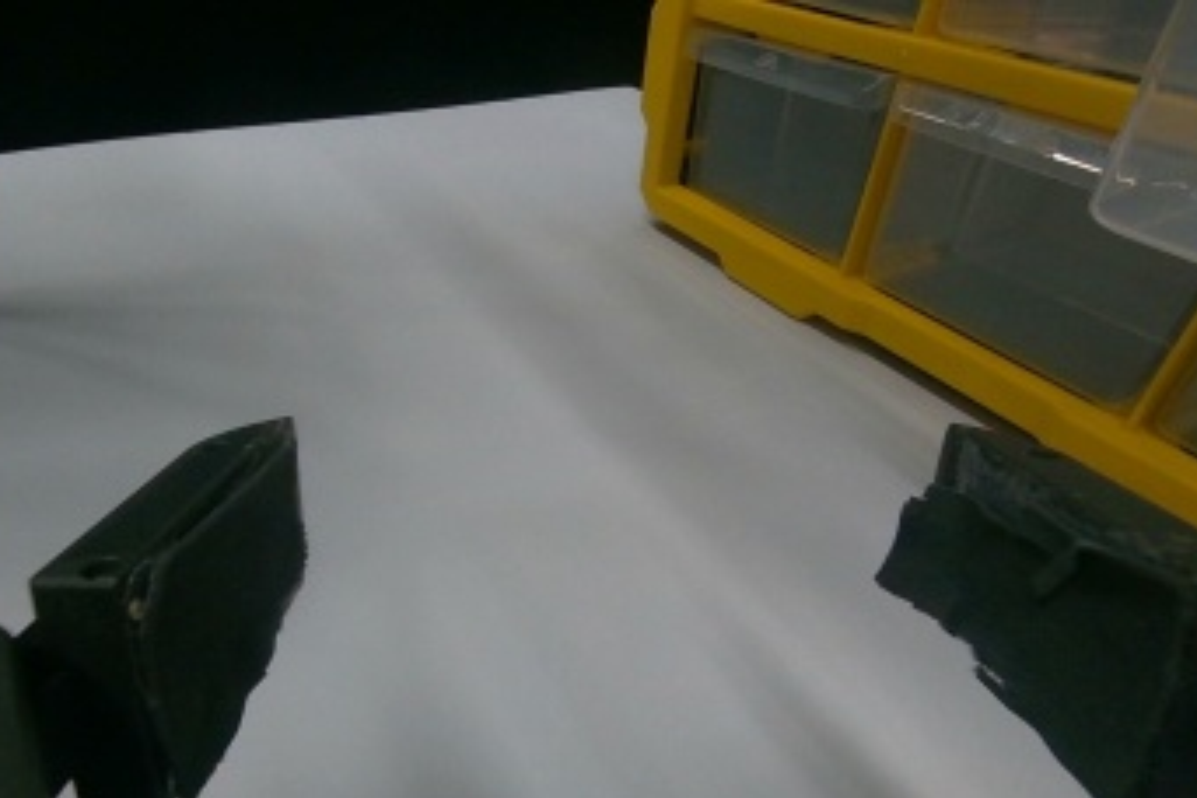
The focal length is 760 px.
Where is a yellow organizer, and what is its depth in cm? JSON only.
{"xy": [810, 96], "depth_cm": 32.0}
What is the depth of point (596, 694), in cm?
19.0
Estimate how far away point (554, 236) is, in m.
0.411
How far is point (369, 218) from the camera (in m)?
0.419
